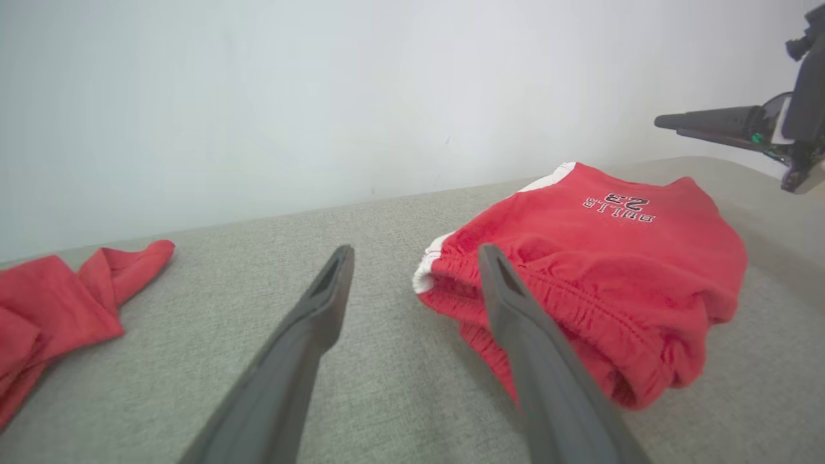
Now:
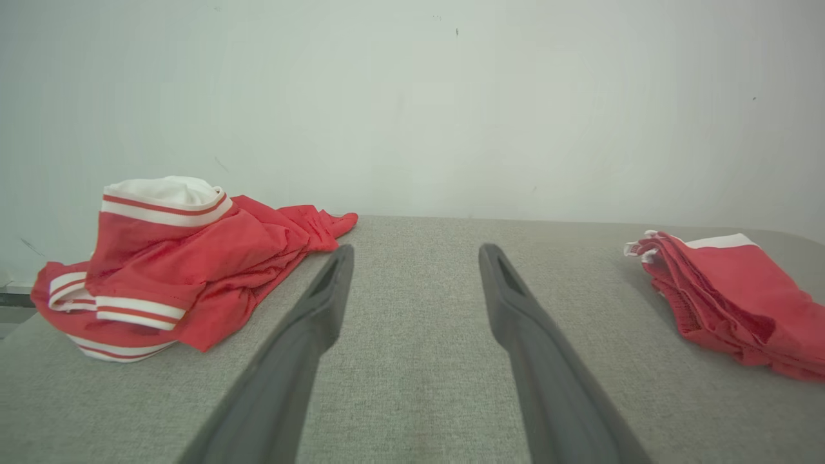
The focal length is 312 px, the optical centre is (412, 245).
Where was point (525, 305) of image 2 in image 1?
on the gripper
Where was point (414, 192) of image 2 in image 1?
[289, 171]
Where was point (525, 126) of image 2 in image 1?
[422, 61]
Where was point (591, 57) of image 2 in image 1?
out of view
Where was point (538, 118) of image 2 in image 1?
[438, 49]
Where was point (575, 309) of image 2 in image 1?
hidden
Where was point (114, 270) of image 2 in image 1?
out of view
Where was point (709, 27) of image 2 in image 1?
out of view
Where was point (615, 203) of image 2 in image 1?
[537, 149]
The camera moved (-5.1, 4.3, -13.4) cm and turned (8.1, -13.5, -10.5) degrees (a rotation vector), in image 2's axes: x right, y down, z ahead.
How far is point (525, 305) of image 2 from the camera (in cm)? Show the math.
Same point in image 1: it moves with the camera, so can't triangulate
Depth by eye ≈ 8.1 cm
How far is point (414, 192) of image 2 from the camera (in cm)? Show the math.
Same point in image 1: (289, 171)
Lens distortion: small
Without the rotation = (289, 171) rotated by (-8.1, 13.5, 10.5) degrees = (380, 206)
Shift in x = 380 - 414 = -34 px
Pixels from centre = 380 - 412 = -32 px
Depth = (focal length * move right - pixels from centre * move ahead) / shift = (312 * (-5.1) - (-32) * (-13.4)) / (-34) = (-1591.2 - 428.8) / (-34) = -2020 / (-34) = 59.4 cm
